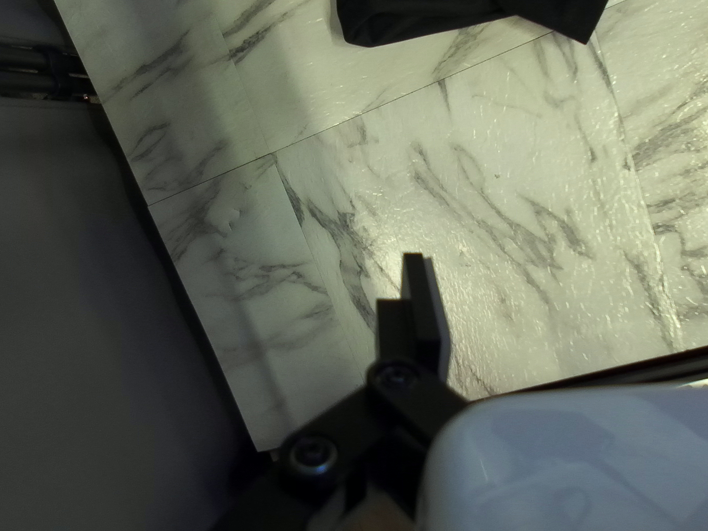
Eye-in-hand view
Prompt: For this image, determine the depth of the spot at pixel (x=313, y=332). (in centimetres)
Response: 56.7 cm

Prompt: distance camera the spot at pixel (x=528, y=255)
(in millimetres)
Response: 494 mm

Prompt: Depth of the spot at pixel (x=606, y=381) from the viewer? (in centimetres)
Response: 51.0 cm

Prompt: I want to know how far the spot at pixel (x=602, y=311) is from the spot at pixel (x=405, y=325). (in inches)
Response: 16.9 in

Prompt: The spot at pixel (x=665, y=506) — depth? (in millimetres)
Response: 61 mm

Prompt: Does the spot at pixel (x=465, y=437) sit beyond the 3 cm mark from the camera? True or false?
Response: true

